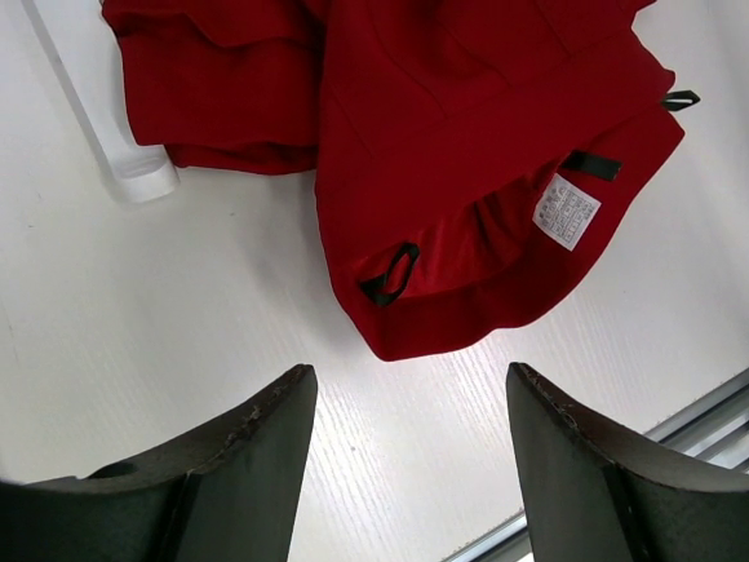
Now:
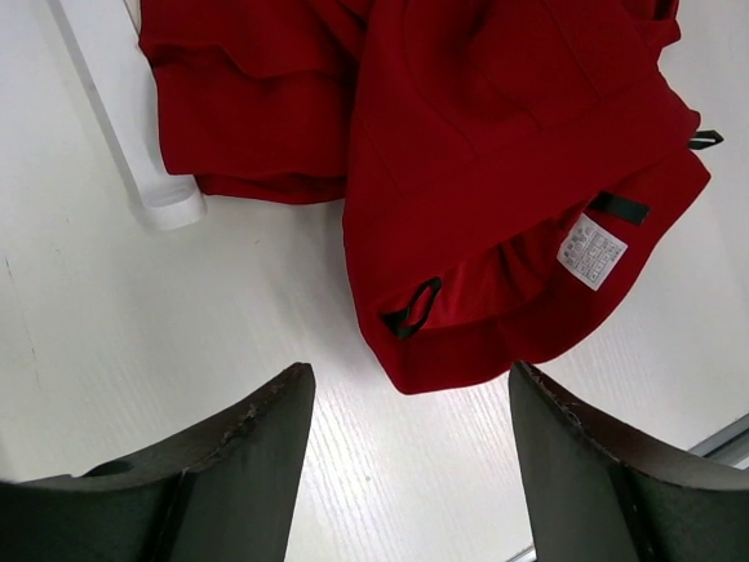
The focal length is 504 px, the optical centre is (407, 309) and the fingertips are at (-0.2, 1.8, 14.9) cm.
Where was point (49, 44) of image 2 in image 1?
[11, 16]
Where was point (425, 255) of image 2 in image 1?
[397, 216]
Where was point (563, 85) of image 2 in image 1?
[532, 43]
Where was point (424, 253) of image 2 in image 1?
[395, 215]
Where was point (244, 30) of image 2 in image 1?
out of view
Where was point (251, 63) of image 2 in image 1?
[218, 32]
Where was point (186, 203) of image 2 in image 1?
[158, 174]
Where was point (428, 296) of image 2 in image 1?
[406, 263]
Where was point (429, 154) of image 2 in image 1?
[397, 115]
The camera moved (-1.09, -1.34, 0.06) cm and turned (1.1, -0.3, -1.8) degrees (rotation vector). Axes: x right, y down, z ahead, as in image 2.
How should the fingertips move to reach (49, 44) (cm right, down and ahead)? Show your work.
Same point in image 1: (11, 16)
Lens distortion: small
Without the rotation = (11, 16) rotated by (-1.1, 0.3, 1.8) degrees = (29, 18)
Shift in y = 18 − 44 = -26 px
Pixels from centre = 18 − 309 = -291 px
Depth = (focal length × move down − pixels from centre × move ahead) ÷ shift = (504 × (-1.34) − (-291) × 0.06) ÷ (-26) = (-675.36 − (-17.46)) ÷ (-26) = -657.9 ÷ (-26) = 25.3 cm
Right of the camera = (x − centre x) × depth ÷ focal length = (49 − 407) × 25.3 ÷ 504 = -18.0 cm
Down from the camera = (y − centre y) × depth ÷ focal length = (44 − 309) × 25.3 ÷ 504 = -13.3 cm
From the fingertips = (right, down, depth) − fingertips = (-18.0, -13.3, 25.3) − (-0.2, 1.8, 14.9) = (-17.8, -15.1, 10.4) cm
Would closing now pinch that exact spot? no
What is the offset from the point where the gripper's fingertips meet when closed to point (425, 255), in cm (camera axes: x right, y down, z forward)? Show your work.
Same point in image 1: (397, 216)
Lens distortion: small
Without the rotation = (397, 216) rotated by (-1.1, 0.3, 1.8) degrees = (402, 226)
Shift in y = 226 − 255 = -29 px
Pixels from centre = 226 − 309 = -83 px
Depth = (focal length × move down − pixels from centre × move ahead) ÷ shift = (504 × (-1.34) − (-83) × 0.06) ÷ (-29) = (-675.36 − (-4.98)) ÷ (-29) = -670.38 ÷ (-29) = 23.1 cm
Right of the camera = (x − centre x) × depth ÷ focal length = (425 − 407) × 23.1 ÷ 504 = 0.8 cm
Down from the camera = (y − centre y) × depth ÷ focal length = (255 − 309) × 23.1 ÷ 504 = -2.5 cm
From the fingertips = (right, down, depth) − fingertips = (0.8, -2.5, 23.1) − (-0.2, 1.8, 14.9) = (1.0, -4.3, 8.2) cm
Would closing now pinch that exact spot? no
